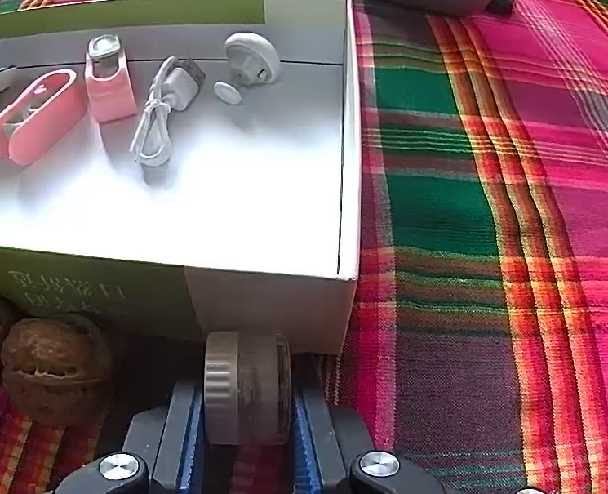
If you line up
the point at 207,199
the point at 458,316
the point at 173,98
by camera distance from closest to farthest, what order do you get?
the point at 458,316, the point at 207,199, the point at 173,98

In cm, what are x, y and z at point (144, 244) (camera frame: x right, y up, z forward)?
(-5.1, 0.1, 15.6)

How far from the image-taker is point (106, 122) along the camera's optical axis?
0.194 m

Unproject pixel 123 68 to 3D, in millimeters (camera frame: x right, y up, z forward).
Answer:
(-71, 72, 183)

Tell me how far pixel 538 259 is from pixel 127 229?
0.139 meters

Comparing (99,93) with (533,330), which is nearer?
(533,330)

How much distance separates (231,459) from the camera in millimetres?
117

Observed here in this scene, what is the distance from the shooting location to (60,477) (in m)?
0.109

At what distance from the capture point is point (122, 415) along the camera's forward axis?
0.399 ft

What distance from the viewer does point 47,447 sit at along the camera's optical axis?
4.48 inches

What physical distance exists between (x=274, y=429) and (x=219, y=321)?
0.107 ft

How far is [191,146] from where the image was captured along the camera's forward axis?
184mm

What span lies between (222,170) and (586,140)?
0.539 feet

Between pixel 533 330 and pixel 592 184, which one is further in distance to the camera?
pixel 592 184

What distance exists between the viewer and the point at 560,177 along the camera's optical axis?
184mm

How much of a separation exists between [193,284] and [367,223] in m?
0.072

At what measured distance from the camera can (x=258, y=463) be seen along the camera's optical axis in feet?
0.381

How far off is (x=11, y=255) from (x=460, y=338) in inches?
4.87

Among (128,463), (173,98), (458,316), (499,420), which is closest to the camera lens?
(128,463)

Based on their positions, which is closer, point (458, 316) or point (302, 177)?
point (458, 316)

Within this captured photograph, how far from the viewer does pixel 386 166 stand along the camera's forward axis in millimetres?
183

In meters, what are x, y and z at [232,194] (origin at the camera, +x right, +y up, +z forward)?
(-0.024, 0.018, 0.169)

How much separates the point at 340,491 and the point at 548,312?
10.1cm
